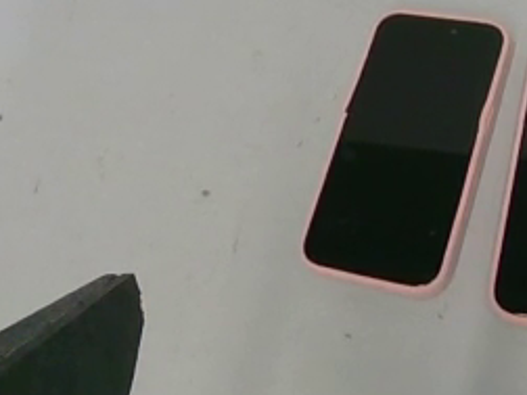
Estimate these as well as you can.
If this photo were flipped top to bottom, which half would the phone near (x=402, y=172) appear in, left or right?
Right.
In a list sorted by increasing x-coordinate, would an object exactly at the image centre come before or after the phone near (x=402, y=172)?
Before.
